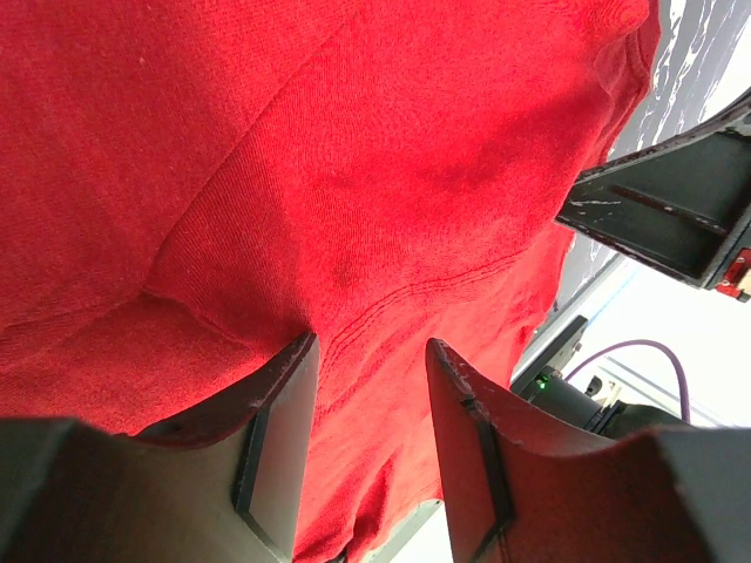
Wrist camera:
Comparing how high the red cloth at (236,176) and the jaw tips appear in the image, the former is higher.
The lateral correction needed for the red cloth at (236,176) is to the left.
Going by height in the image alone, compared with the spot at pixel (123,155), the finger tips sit lower.
